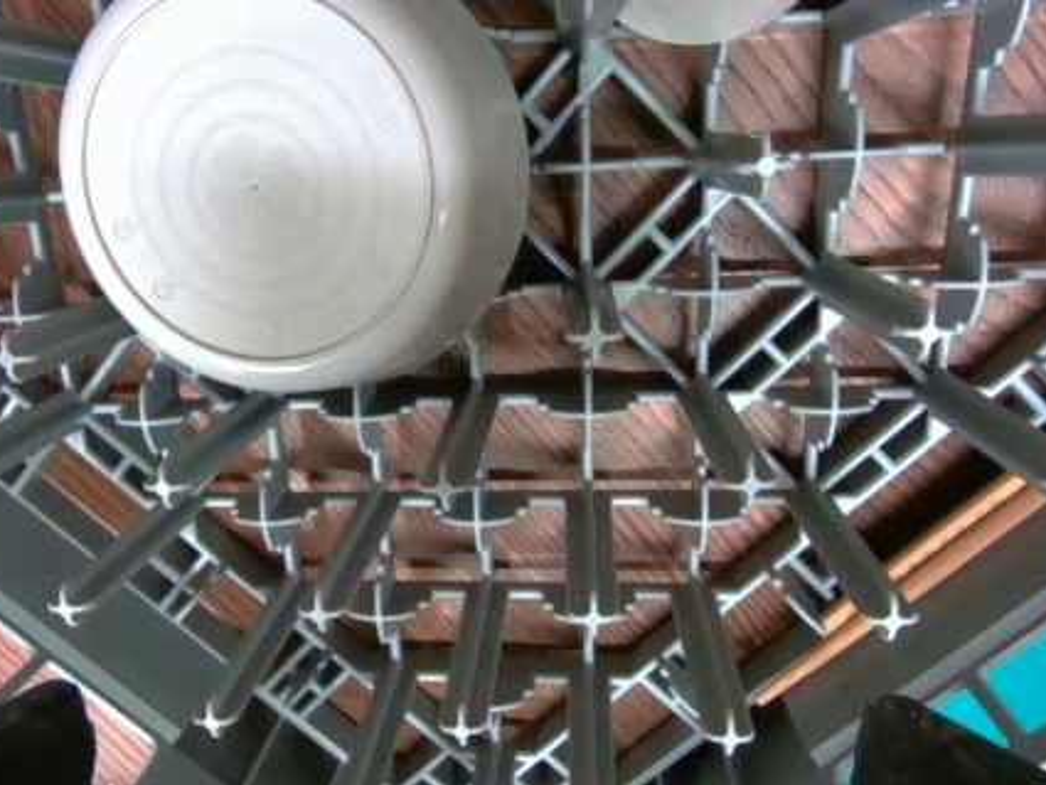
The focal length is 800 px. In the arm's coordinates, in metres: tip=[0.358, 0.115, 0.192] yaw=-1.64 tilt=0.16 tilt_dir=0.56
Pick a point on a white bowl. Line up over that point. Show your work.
White bowl: at (296, 151)
Spot straight below the gripper: (528, 366)
Offset right in the image ≈ -0.049 m
Offset up in the image ≈ 0.067 m
Image right, in the arm's axes = (cos(yaw), sin(yaw)) = (cos(-1.64), sin(-1.64)) = (-0.069, -0.998)
Image up, in the arm's axes = (-sin(yaw), cos(yaw)) = (0.998, -0.069)
Move = offset right · image right + offset up · image up = -0.049 · (-0.069, -0.998) + 0.067 · (0.998, -0.069) = (0.070, 0.044) m
Goal = tip + move = (0.358, 0.115) + (0.070, 0.044) = (0.428, 0.159) m
Length of the move = √(0.070² + 0.044²) = 0.083 m
Already lined up (within 0.02 m)? 0.083 ≥ 0.02, so no
